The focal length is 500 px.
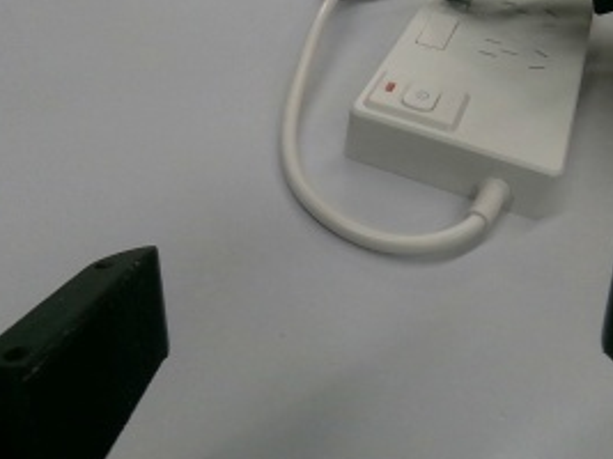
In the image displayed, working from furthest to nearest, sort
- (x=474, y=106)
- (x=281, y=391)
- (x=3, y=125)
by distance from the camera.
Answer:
(x=3, y=125) → (x=474, y=106) → (x=281, y=391)

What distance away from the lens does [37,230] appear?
0.19 metres

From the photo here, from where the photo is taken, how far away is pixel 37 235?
0.19 meters

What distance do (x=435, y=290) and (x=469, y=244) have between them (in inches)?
1.06

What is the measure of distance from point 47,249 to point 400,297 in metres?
0.13

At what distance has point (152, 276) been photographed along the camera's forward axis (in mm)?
94

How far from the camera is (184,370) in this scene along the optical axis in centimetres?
15.5

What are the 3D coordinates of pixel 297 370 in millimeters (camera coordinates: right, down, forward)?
(-3, 44, 156)

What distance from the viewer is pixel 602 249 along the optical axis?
188 millimetres

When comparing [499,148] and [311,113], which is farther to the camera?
[311,113]

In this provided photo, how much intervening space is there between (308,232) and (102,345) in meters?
0.12

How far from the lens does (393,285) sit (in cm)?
17.7

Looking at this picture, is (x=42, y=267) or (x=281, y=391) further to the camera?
(x=42, y=267)

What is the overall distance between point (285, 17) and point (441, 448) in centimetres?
25.2

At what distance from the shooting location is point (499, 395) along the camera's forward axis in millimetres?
150

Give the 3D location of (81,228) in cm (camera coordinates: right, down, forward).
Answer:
(-8.4, 0.0, 19.1)

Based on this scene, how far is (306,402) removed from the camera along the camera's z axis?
14.9 cm

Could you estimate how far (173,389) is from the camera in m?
0.15

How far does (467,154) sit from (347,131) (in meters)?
0.05

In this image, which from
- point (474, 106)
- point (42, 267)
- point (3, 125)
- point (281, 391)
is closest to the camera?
point (281, 391)

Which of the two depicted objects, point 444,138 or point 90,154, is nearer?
point 444,138

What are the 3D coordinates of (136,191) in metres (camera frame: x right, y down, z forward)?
(-0.068, -0.015, 0.204)
